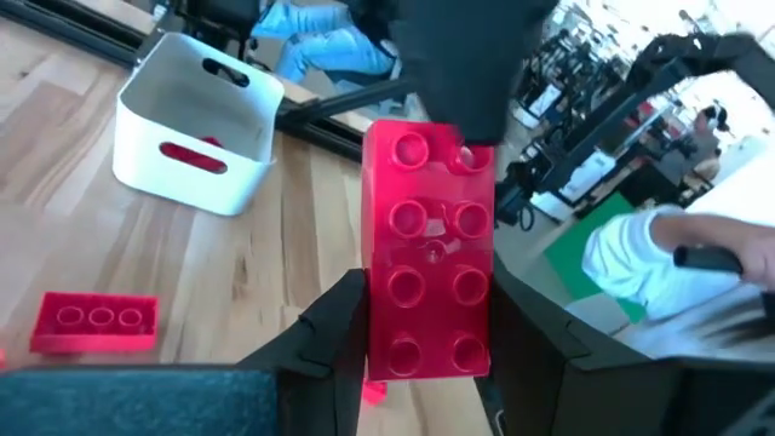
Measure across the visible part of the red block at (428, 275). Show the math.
True size ≈ 6.2 cm
Opposite edges: (428, 124), (428, 377)
Size in the image = 377 − 124 = 253 px
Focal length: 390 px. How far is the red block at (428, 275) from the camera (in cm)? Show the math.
Depth = focal length × true size / size in the image = 390 × 6.2 / 253 = 9.6 cm
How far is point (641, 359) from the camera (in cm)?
6.1
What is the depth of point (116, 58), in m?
0.473
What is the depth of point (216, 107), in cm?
49.7
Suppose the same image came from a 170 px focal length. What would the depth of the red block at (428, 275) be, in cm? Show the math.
Depth = focal length × true size / size in the image = 170 × 6.2 / 253 = 4.2 cm
